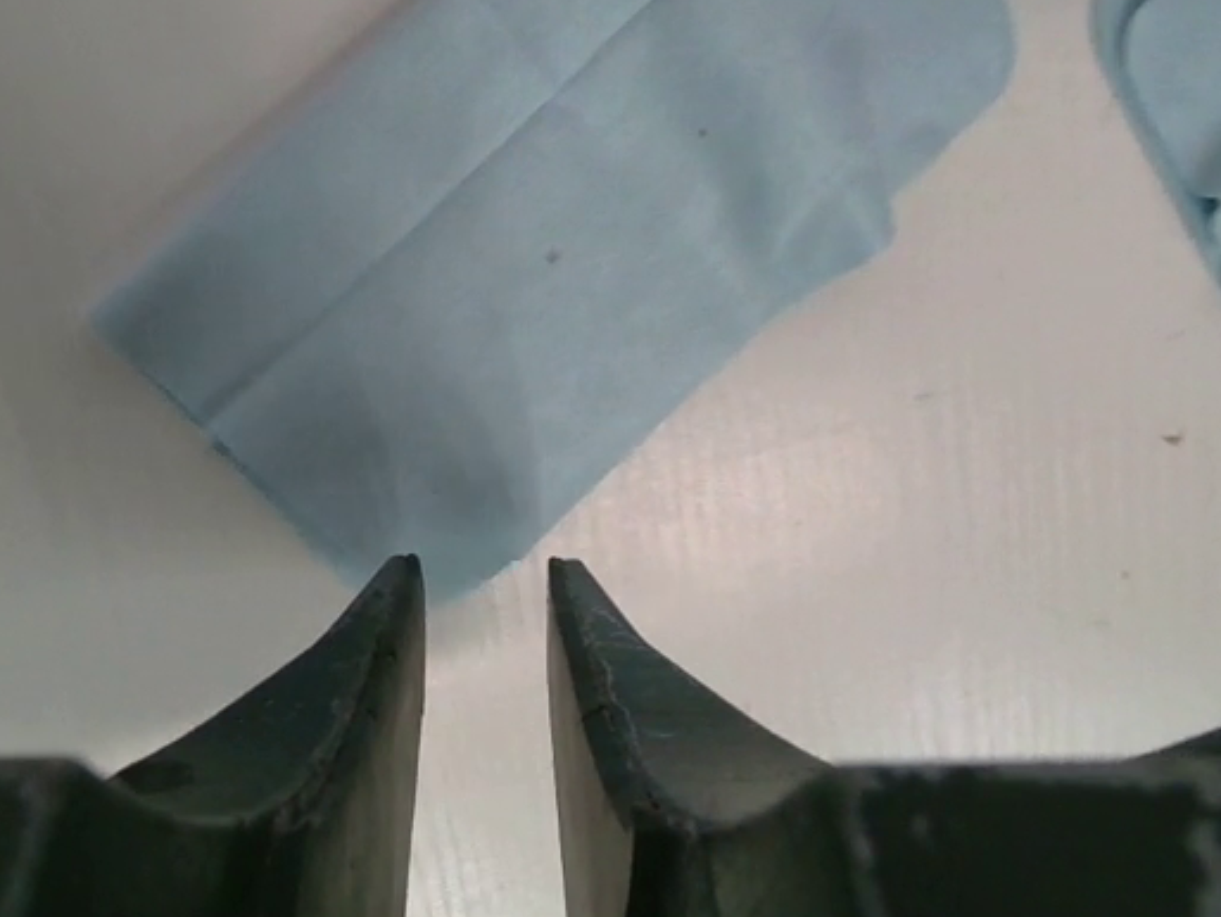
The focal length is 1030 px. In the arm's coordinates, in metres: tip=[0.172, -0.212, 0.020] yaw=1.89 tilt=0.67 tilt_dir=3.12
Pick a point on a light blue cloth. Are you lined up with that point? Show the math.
Light blue cloth: at (618, 136)
Where the gripper would land, going straight down: (464, 558)
Error right in the image ≈ 0.023 m
Error up in the image ≈ 0.063 m
Image right, in the arm's axes = (cos(yaw), sin(yaw)) = (cos(1.89), sin(1.89)) = (-0.314, 0.949)
Image up, in the arm's axes = (-sin(yaw), cos(yaw)) = (-0.949, -0.314)
Move = error right × image right + error up × image up = 0.023 × (-0.314, 0.949) + 0.063 × (-0.949, -0.314) = (-0.067, 0.002) m
New position = tip + move = (0.172, -0.212) + (-0.067, 0.002) = (0.105, -0.210) m
Length of the move = √((-0.067)² + 0.002²) = 0.067 m
Lined up (within 0.02 m)? 0.067 ≥ 0.02, so no
